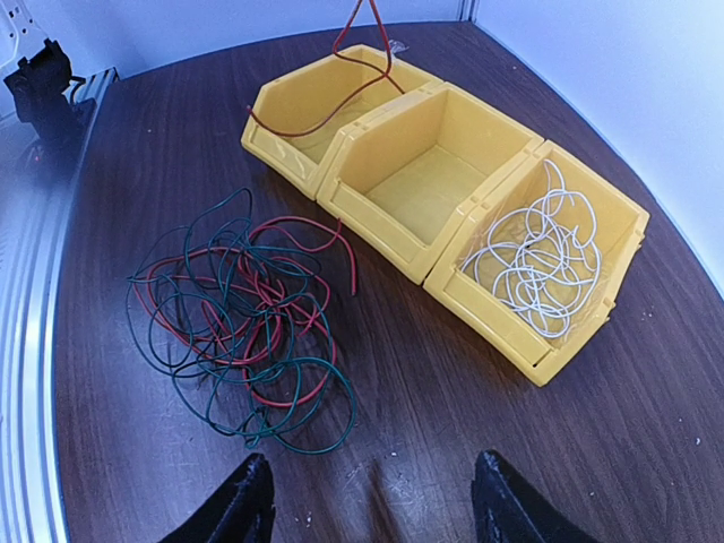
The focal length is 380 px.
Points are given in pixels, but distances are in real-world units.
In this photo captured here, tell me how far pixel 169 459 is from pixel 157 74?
0.580 meters

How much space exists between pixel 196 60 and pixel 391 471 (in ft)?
2.121

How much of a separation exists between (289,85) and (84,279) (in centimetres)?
28.6

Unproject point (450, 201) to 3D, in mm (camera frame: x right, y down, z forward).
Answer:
(82, -66, 370)

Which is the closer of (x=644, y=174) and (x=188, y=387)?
(x=188, y=387)

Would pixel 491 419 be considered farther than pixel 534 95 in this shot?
No

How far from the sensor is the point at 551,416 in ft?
0.860

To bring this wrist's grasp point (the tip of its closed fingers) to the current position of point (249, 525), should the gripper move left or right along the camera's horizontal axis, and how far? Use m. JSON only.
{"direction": "left", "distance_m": 0.029}

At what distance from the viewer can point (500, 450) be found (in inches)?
9.81

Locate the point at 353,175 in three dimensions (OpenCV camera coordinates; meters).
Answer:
(-0.013, -0.082, 0.332)

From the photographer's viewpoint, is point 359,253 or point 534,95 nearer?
point 359,253

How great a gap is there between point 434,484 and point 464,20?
2.599 feet

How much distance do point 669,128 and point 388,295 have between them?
0.432 m

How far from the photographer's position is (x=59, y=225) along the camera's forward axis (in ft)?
1.128

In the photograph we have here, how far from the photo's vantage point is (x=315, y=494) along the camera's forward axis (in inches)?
9.06

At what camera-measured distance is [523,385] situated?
0.907ft

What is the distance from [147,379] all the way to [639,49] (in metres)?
0.671

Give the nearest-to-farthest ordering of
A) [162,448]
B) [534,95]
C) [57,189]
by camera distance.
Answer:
[162,448] → [57,189] → [534,95]

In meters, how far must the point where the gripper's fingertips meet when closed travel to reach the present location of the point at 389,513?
0.174

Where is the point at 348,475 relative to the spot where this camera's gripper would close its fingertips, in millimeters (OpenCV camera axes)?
(-15, 88, 147)

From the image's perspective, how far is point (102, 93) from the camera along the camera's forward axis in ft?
1.628

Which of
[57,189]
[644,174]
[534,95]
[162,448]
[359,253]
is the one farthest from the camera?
[534,95]

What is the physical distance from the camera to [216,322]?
0.970 ft

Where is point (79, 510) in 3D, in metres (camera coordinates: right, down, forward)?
(-0.226, 0.189, 0.199)

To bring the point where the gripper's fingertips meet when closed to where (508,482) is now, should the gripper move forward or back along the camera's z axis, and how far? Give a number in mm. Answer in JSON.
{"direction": "back", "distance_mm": 20}

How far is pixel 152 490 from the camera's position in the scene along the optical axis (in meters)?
0.219

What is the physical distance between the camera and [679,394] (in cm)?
26.7
